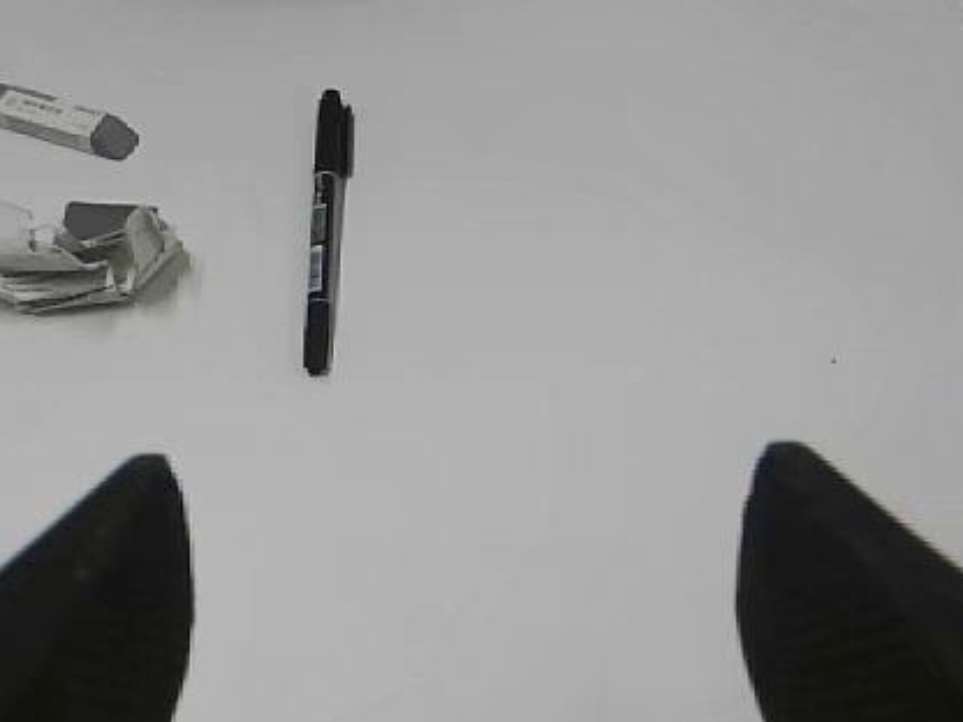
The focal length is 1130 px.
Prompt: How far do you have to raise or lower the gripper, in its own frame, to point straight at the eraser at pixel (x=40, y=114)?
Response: Down by 4.7 centimetres

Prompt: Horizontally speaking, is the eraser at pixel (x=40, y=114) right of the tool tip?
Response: No

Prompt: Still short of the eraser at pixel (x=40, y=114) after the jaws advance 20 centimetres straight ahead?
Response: Yes

